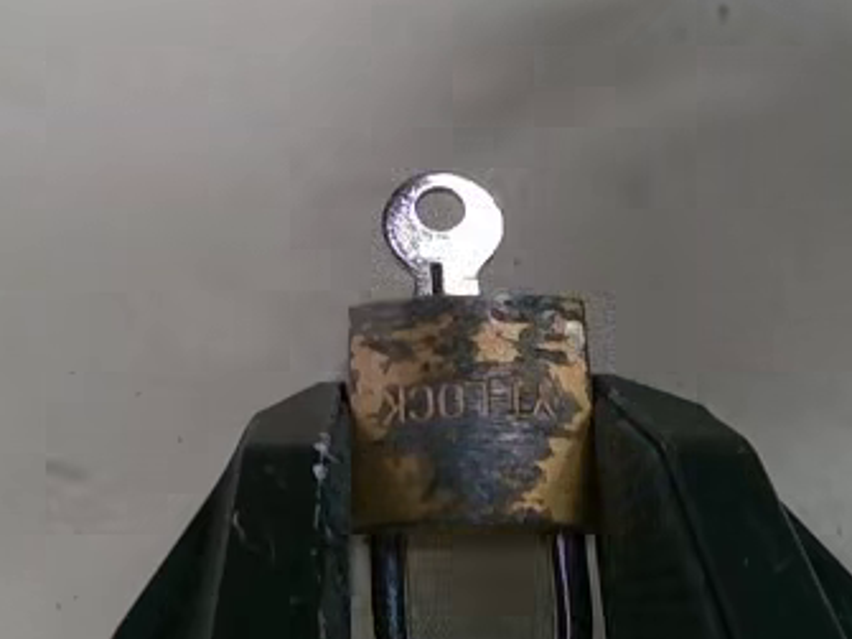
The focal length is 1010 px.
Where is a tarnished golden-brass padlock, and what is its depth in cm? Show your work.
Location: (471, 400)
Edge pixels: (349, 407), (591, 407)
Size in the image = 591 - 349 = 242 px
Physical size ~ 2.2 cm
Distance = focal length * physical size / size in the image = 1010 * 2.2 / 242 = 9.2 cm
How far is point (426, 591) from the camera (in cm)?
10.5
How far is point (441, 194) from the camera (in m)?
0.10
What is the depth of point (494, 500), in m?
0.09
